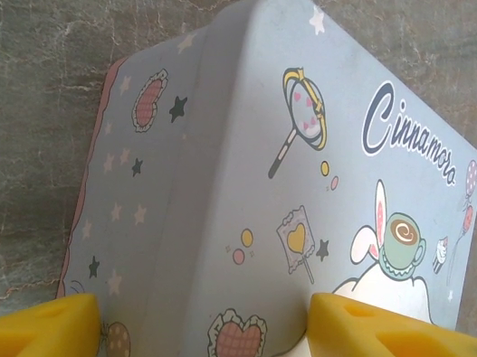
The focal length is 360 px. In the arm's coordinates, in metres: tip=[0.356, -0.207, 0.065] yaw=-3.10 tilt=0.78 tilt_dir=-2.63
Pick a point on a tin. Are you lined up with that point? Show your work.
Tin: at (256, 188)
Where the gripper would land if it went straight down: (201, 311)
Gap right in the picture: about -0.001 m
Gap up in the picture: about 0.035 m
Picture right, in the arm's axes = (cos(yaw), sin(yaw)) = (cos(-3.10), sin(-3.10)) = (-0.999, -0.042)
Picture up, in the arm's axes = (-sin(yaw), cos(yaw)) = (0.042, -0.999)
Move = gap right * picture right + gap up * picture up = -0.001 * (-0.999, -0.042) + 0.035 * (0.042, -0.999) = (0.002, -0.035) m
Target = tip + move = (0.356, -0.207) + (0.002, -0.035) = (0.358, -0.242) m
Distance to move = sqrt(0.002^2 + (-0.035)^2) = 0.035 m
Lined up (within 0.02 m)? 0.035 >= 0.02, so no
